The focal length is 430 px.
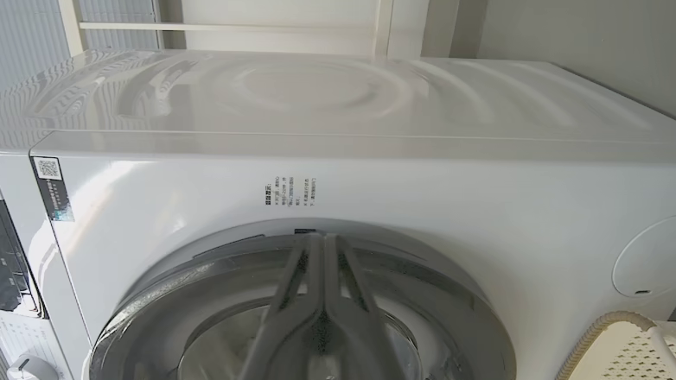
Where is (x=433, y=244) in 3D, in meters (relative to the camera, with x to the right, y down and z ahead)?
(0.079, 0.045, 0.355)

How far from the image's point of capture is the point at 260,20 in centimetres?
102.8

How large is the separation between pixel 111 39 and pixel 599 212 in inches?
42.54

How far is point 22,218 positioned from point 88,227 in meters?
0.056

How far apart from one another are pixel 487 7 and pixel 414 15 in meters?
0.186

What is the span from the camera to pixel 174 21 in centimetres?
101.4

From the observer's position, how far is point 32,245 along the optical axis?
33.6 centimetres

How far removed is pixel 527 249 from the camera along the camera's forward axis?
362 mm

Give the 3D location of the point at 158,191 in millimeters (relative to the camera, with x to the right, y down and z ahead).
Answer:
(-137, 1, 317)

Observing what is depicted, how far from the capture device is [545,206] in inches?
13.68

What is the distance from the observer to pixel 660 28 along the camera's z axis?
48.5 cm

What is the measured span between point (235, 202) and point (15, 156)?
0.555 ft

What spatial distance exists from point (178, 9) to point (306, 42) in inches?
12.83

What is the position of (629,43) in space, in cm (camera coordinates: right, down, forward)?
(36.3, -18.3, 53.2)

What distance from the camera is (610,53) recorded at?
1.859ft

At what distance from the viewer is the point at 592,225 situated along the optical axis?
358mm

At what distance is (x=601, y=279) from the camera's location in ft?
1.273
